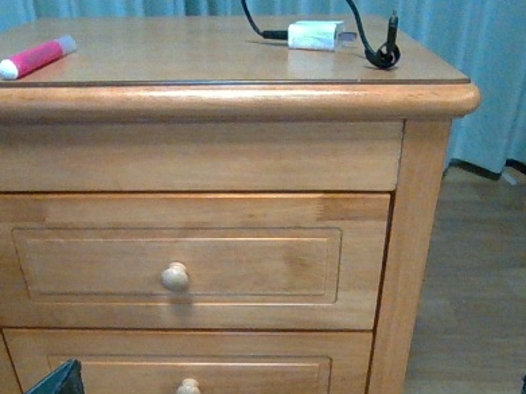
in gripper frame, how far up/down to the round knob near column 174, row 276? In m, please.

Down 0.184 meters

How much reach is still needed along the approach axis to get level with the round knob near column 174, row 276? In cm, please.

About 32.3 centimeters

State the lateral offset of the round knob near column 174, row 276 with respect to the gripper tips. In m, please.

Left 0.074 meters

